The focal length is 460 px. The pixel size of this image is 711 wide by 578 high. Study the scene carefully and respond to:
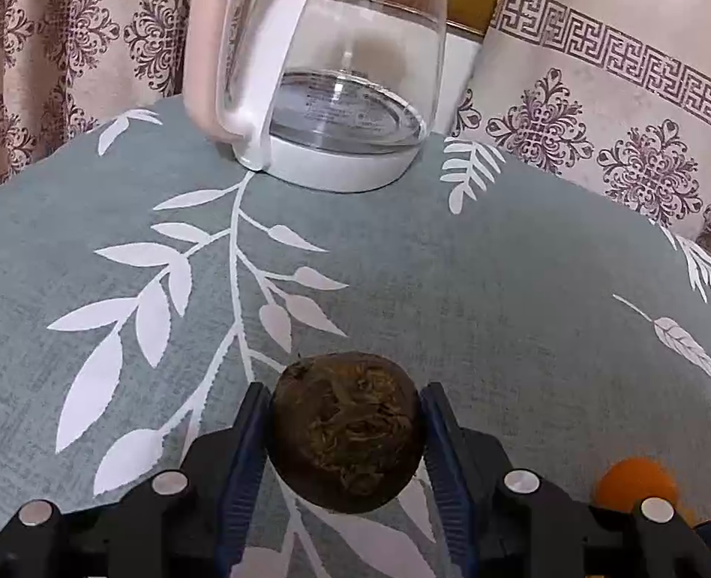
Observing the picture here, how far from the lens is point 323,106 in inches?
11.25

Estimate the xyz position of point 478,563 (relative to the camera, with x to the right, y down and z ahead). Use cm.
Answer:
(2.1, 4.5, 6.5)

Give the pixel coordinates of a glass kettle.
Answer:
[348, 59]

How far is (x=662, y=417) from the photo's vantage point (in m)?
0.213

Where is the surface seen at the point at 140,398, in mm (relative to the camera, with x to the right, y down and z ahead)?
(-78, 40, 153)

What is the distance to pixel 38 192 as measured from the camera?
8.31 inches

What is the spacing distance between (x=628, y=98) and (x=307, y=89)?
0.372m

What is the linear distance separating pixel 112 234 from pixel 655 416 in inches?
12.08

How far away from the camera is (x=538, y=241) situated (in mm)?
319

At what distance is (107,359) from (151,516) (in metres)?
0.112

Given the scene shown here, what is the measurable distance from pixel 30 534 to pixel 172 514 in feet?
0.089

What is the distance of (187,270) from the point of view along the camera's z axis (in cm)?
20.6

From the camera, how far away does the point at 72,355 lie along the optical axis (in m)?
0.154

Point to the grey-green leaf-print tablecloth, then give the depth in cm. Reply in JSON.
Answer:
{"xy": [423, 269], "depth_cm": 25.9}

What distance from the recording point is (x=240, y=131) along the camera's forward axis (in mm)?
269

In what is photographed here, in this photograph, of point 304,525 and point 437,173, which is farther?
point 437,173

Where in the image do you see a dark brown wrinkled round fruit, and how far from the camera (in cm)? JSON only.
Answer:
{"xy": [344, 426], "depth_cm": 10.2}

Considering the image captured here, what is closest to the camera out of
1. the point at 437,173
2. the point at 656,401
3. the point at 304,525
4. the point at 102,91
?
the point at 304,525

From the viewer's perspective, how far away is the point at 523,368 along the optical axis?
0.218 m

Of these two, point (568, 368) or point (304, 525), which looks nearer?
point (304, 525)
